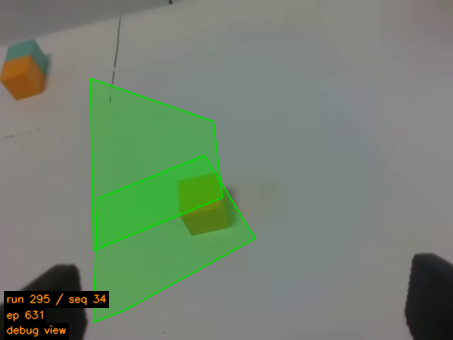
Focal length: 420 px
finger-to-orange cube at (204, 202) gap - 263 millimeters
